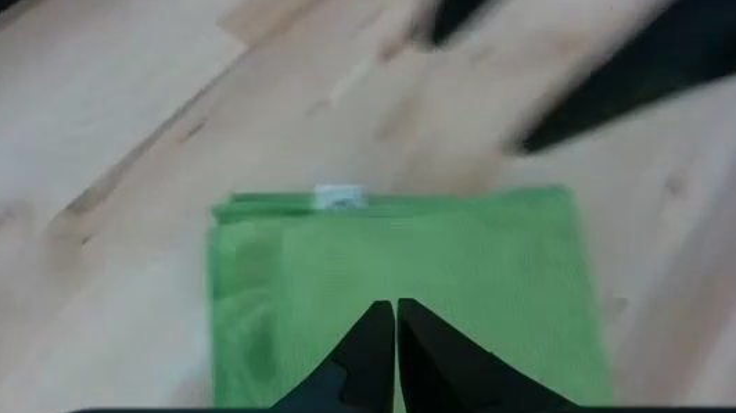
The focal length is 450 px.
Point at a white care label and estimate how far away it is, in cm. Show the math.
Location: (336, 196)
Opposite edges: (315, 197), (363, 197)
Size in the image = 363 - 315 = 48 px
True size ~ 2.2 cm
Depth = focal length * true size / size in the image = 450 * 2.2 / 48 = 20.6 cm
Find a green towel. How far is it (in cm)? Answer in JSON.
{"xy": [293, 284], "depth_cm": 18.7}
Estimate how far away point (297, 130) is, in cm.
21.3
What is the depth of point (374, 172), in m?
0.212
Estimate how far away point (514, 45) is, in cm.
24.0
